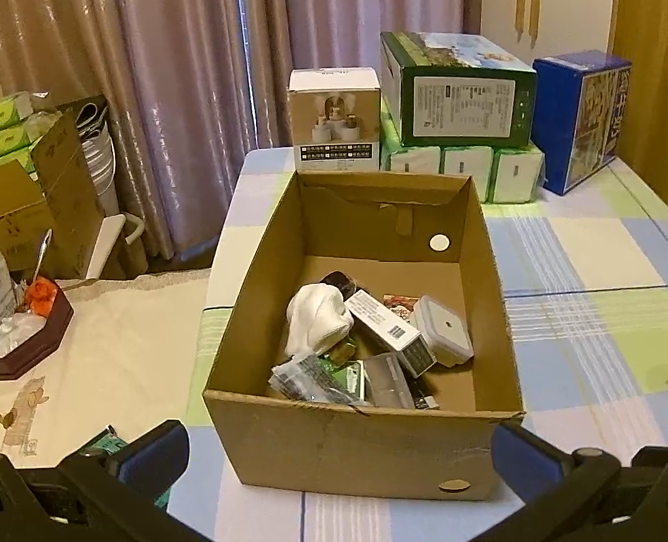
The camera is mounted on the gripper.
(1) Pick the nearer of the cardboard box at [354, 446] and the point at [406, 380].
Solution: The cardboard box at [354, 446].
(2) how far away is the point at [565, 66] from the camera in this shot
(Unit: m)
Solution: About 0.620 m.
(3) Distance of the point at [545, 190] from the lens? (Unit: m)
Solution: About 0.758 m.
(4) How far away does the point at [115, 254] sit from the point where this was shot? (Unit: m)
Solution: About 1.364 m.
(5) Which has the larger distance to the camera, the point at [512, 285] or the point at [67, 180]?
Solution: The point at [67, 180].
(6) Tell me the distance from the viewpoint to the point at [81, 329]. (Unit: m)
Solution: About 0.936 m.
